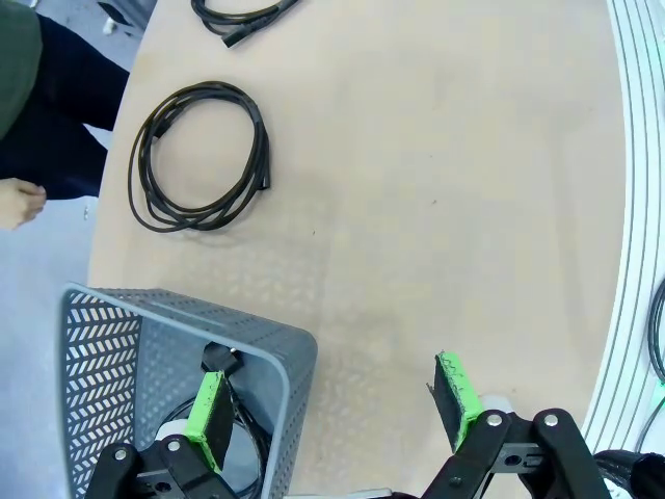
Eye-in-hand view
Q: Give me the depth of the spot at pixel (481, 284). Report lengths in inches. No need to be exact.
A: About 13 inches.
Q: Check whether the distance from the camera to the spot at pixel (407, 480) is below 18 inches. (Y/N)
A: Y.
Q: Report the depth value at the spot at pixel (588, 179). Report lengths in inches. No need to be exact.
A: About 12 inches.
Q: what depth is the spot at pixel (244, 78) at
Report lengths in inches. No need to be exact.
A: About 15 inches.
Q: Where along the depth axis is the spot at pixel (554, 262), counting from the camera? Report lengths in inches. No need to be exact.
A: About 12 inches.
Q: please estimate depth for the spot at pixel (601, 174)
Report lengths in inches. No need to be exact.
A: About 12 inches.
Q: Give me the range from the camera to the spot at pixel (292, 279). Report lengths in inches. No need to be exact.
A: About 14 inches.
